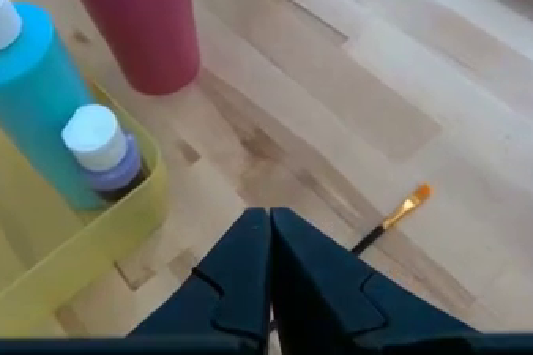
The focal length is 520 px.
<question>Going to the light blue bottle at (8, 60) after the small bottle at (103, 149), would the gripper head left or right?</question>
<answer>left</answer>
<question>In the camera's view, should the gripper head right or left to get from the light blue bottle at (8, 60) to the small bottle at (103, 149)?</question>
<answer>right</answer>
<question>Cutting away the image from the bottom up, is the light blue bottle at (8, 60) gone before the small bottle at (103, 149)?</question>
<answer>no</answer>
